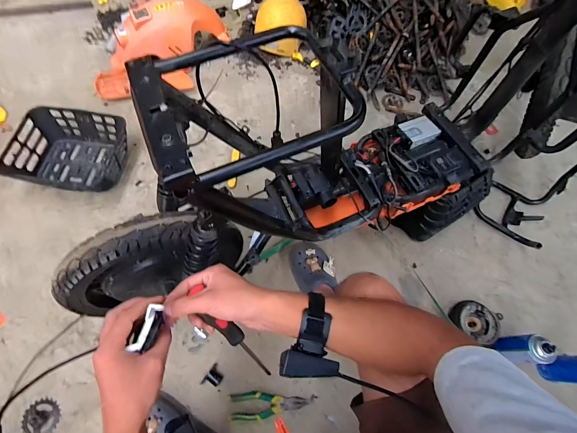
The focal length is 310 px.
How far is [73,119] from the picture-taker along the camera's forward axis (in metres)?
1.053

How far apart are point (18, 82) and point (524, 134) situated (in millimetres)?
1676

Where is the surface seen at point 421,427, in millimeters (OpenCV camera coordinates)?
(172, 274, 405)

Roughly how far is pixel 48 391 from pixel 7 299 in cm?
29.1

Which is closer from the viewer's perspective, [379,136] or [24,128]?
[379,136]

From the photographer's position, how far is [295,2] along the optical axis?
1.198 meters

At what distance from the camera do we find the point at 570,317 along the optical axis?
0.954 metres

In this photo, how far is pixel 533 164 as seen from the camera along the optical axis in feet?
3.727

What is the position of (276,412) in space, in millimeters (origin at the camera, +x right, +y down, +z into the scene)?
(-29, 492, 782)

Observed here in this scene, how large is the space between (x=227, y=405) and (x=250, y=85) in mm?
1098

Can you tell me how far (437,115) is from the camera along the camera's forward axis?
32.86 inches

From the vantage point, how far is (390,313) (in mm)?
378

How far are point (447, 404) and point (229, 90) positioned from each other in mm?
1191

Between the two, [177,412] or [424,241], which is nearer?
[177,412]

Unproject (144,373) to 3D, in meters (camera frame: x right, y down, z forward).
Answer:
(-0.155, 0.169, 0.336)

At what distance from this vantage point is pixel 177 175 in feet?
1.082

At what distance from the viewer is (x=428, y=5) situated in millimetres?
1236

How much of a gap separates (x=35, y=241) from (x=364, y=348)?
3.397 feet

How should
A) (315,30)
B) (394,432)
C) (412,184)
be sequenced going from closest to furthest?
(394,432), (412,184), (315,30)

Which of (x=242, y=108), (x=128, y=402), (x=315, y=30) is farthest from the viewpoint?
(x=315, y=30)

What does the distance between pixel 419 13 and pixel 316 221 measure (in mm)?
1038

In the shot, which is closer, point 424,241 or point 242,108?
point 424,241

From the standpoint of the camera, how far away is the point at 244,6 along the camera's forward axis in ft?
4.568
